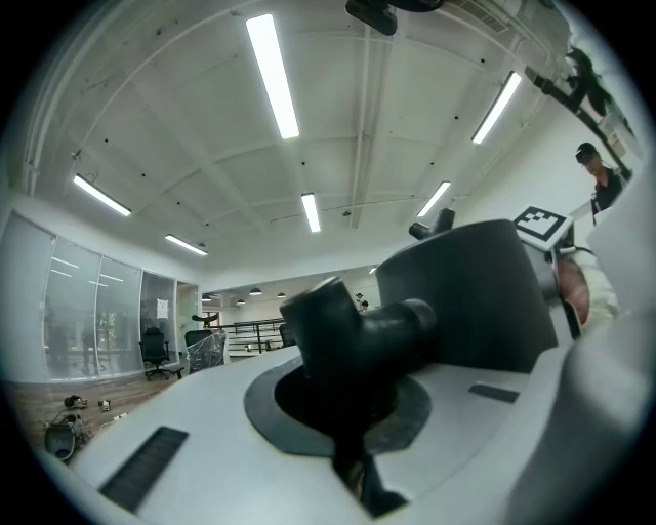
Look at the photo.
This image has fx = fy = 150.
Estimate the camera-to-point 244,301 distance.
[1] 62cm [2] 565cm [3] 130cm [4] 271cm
[2]
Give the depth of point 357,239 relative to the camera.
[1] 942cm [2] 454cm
[2]
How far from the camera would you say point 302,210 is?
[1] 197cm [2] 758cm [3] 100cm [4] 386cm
[4]
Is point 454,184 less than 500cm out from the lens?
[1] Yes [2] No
[1]
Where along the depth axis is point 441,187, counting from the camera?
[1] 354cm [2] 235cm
[2]
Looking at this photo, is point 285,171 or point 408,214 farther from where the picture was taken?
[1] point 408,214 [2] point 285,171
[1]
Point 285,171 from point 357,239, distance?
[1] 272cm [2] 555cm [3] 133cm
[1]
